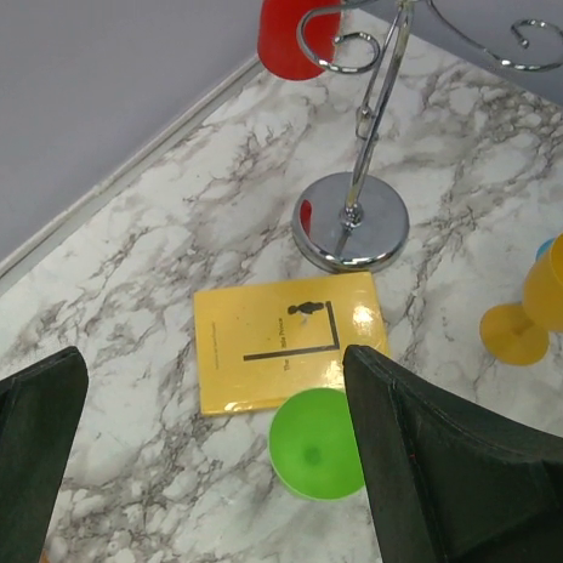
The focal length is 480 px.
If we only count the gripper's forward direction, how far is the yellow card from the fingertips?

9.1in from the fingertips.

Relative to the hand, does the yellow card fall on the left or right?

Right, no doubt.

